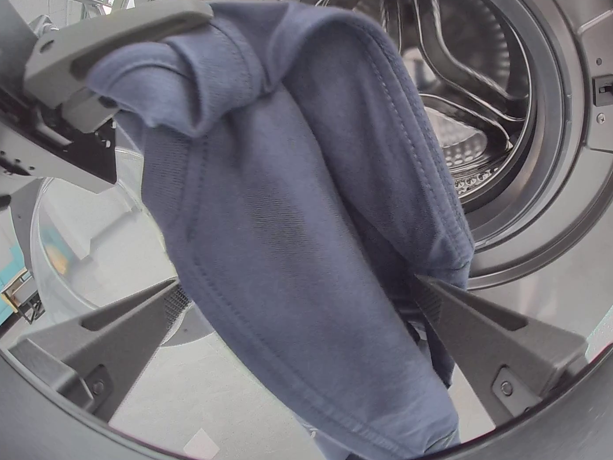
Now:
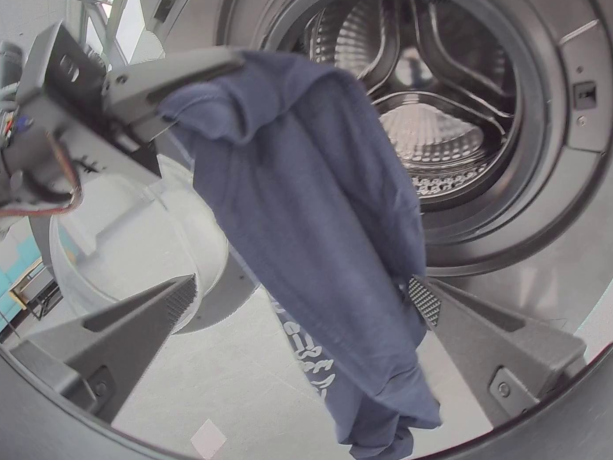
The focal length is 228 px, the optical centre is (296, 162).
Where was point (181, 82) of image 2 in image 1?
moved
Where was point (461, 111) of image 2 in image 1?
[465, 114]
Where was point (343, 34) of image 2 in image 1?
hidden
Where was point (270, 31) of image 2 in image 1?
hidden
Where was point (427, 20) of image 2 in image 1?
[430, 20]
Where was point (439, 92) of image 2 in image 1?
[441, 94]
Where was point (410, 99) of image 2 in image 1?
hidden
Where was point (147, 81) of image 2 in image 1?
moved
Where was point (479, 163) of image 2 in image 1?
[483, 170]
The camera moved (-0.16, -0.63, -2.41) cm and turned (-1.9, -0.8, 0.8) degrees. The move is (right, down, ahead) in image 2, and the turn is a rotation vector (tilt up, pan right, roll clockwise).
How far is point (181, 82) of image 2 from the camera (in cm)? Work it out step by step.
Match in image 1: it moved, so can't triangulate
Depth ≈ 10.0 cm
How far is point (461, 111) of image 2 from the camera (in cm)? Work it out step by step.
Match in image 1: (465, 114)
Lens distortion: too large to triangulate
Depth ≈ 39.5 cm
